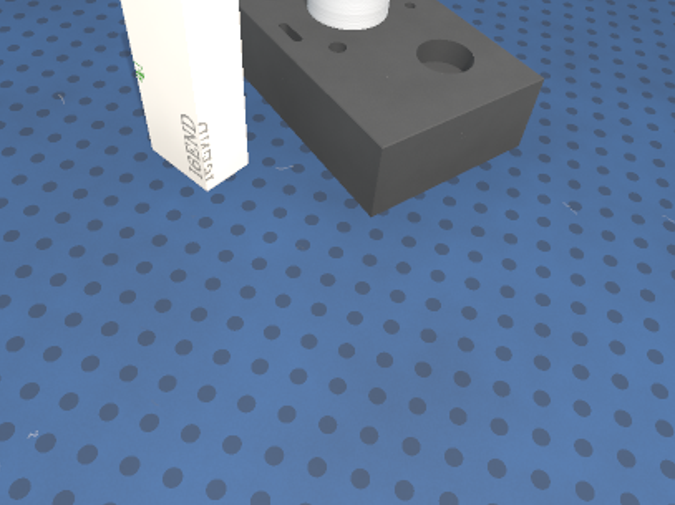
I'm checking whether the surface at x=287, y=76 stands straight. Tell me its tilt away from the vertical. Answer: 0°
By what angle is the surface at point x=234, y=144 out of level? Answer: 90°
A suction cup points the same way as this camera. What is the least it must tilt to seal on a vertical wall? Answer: 53°
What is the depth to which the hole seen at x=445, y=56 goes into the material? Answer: 12 millimeters
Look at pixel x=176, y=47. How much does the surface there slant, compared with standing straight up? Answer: 0°
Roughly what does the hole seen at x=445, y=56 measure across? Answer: 26 millimeters
